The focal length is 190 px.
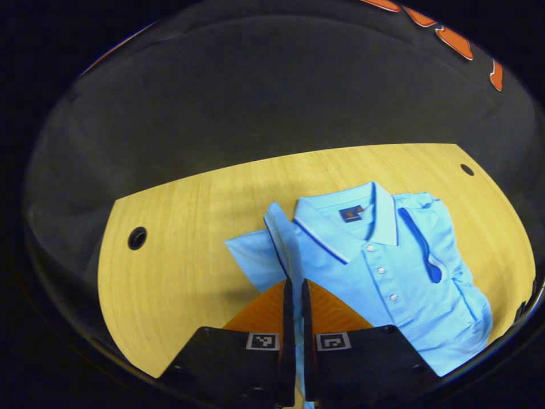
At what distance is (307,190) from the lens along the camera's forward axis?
0.307m

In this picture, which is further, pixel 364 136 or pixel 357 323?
pixel 364 136

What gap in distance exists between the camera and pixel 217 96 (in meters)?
0.202

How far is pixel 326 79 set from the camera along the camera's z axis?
0.197 metres

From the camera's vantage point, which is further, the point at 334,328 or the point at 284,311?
the point at 284,311

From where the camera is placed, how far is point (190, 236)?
274 mm

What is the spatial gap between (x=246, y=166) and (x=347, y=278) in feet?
0.962

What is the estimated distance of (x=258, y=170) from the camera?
0.351 m

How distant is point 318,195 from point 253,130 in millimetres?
165

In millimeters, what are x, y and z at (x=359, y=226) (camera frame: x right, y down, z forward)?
(127, 37, 242)

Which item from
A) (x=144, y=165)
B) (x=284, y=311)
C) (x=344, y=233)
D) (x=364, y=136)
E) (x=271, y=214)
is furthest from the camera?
(x=364, y=136)

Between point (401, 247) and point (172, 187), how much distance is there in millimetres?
444

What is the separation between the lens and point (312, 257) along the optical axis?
224 millimetres

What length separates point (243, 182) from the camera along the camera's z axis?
33.5cm

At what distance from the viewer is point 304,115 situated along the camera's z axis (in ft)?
0.870

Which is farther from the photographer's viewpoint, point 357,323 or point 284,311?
point 284,311

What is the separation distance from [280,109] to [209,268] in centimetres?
28.8

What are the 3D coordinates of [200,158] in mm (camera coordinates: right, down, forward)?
(-140, -99, 322)

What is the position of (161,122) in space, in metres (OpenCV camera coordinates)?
(-0.175, -0.140, 0.214)

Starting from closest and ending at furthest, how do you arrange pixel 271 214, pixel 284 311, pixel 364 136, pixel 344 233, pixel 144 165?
pixel 284 311 → pixel 271 214 → pixel 344 233 → pixel 144 165 → pixel 364 136

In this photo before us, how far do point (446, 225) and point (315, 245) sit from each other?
24.1 cm

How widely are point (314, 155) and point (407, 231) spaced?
0.244 metres

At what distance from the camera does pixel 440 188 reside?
0.875 feet
